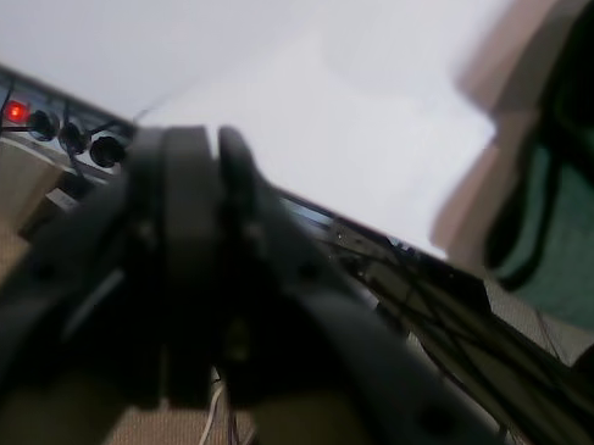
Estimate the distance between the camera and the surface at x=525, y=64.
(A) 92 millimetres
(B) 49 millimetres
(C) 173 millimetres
(C) 173 millimetres

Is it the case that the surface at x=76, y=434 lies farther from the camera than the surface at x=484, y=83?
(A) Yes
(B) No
(B) No

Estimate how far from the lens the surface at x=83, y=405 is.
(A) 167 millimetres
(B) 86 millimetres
(B) 86 millimetres

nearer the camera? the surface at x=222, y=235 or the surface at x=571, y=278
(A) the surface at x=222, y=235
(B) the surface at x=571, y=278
(A) the surface at x=222, y=235

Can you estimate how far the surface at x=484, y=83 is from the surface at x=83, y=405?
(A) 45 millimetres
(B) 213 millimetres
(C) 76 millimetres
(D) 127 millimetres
(D) 127 millimetres

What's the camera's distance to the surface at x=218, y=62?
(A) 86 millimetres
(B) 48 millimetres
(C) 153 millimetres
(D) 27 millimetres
(C) 153 millimetres

